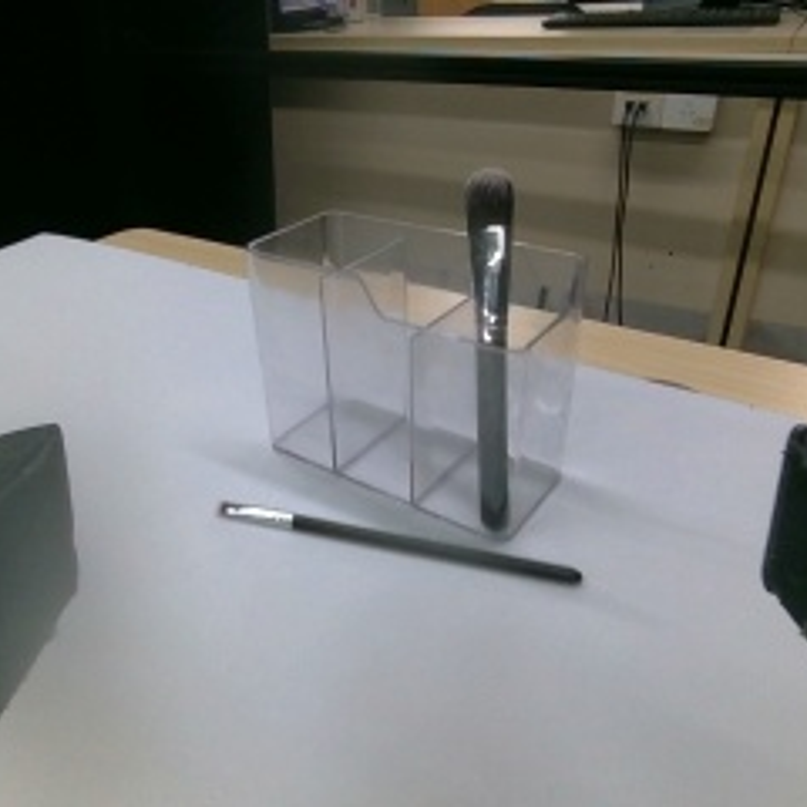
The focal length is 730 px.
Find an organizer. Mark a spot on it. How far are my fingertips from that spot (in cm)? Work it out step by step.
Where the fingertips would meet: at (409, 444), depth ≈ 11.2 cm
Organizer: at (391, 260), depth ≈ 31.5 cm
Forward = object depth − fingertip depth = 31.5 − 11.2 = 20.3 cm
Right of the fingertips ≈ 0.8 cm
Down from the fingertips ≈ -6.7 cm
Total distance = √(forward² + right² + down²) = √(20.3² + 0.8² + (-6.7)²) = 21.4 cm
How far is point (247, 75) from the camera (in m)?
1.302
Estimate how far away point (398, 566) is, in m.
0.280
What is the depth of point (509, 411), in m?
0.255
